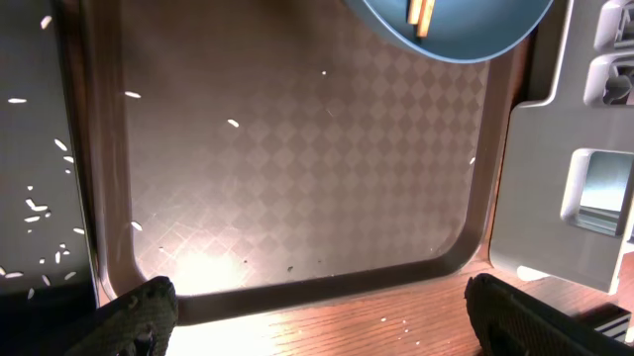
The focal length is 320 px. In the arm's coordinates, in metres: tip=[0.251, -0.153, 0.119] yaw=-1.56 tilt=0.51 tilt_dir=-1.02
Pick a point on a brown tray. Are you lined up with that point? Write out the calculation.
Brown tray: at (315, 204)
Going straight down, the gripper lands at: (234, 194)
Error right in the image ~ 0.057 m
Error up in the image ~ -0.013 m
Image right, in the arm's axes = (cos(yaw), sin(yaw)) = (cos(-1.56), sin(-1.56)) = (0.011, -1.000)
Image up, in the arm's axes = (-sin(yaw), cos(yaw)) = (1.000, 0.011)
Move = error right * image right + error up * image up = 0.057 * (0.011, -1.000) + (-0.013) * (1.000, 0.011) = (-0.012, -0.057) m
Target = tip + move = (0.251, -0.153) + (-0.012, -0.057) = (0.239, -0.210) m
Length of the move = sqrt((-0.012)**2 + (-0.057)**2) = 0.058 m
Lined up (within 0.02 m)? 0.058 >= 0.02, so no
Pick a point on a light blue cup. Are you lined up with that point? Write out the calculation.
Light blue cup: at (478, 28)
Going straight down, the gripper lands at: (234, 194)
Error right in the image ~ 0.173 m
Error up in the image ~ 0.114 m
Image right, in the arm's axes = (cos(yaw), sin(yaw)) = (cos(-1.56), sin(-1.56)) = (0.011, -1.000)
Image up, in the arm's axes = (-sin(yaw), cos(yaw)) = (1.000, 0.011)
Move = error right * image right + error up * image up = 0.173 * (0.011, -1.000) + 0.114 * (1.000, 0.011) = (0.116, -0.172) m
Target = tip + move = (0.251, -0.153) + (0.116, -0.172) = (0.367, -0.325) m
Length of the move = sqrt(0.116**2 + (-0.172)**2) = 0.207 m
Lined up (within 0.02 m)? 0.207 >= 0.02, so no
